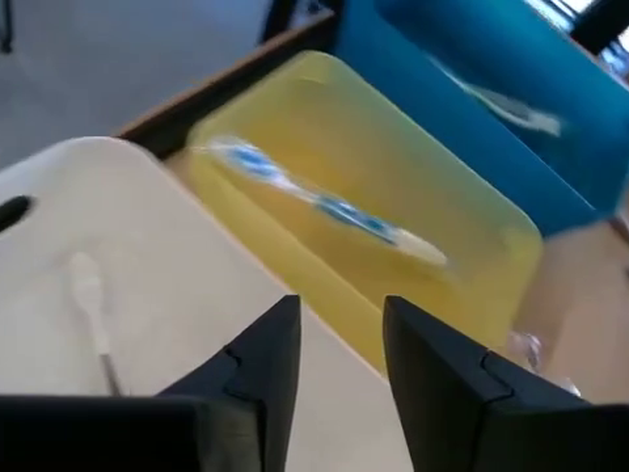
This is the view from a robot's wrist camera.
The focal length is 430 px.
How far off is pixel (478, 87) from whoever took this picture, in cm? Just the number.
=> 43.3
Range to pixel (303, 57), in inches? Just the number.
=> 10.6
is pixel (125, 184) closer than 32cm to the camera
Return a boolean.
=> True
